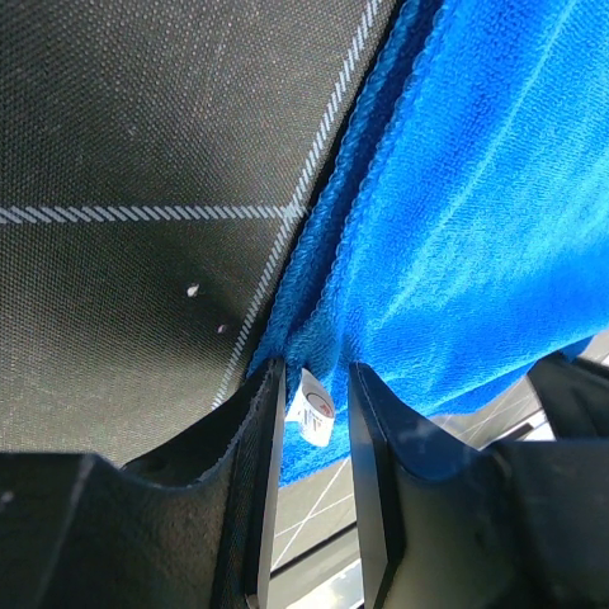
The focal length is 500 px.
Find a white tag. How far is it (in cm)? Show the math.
Location: (311, 409)
Endpoints: (304, 437), (322, 387)
Apparent size = sqrt((322 - 304)^2 + (437 - 387)^2) = 53 px
Real size ≈ 1.7 cm
Depth = focal length * real size / apparent size = 500 * 1.7 / 53 = 16.0 cm
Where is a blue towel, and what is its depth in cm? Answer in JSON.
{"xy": [536, 145], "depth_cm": 14.6}
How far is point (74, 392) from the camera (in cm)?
10.8
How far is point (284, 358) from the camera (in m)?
0.14
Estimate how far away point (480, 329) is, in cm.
20.4
